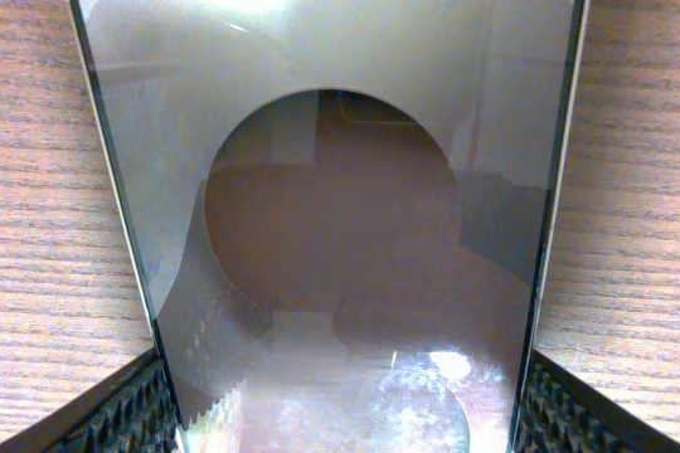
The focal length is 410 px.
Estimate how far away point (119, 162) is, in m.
0.076
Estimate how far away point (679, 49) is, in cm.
7.1
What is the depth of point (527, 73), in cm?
7.0
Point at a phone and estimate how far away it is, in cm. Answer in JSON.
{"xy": [333, 131], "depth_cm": 7.3}
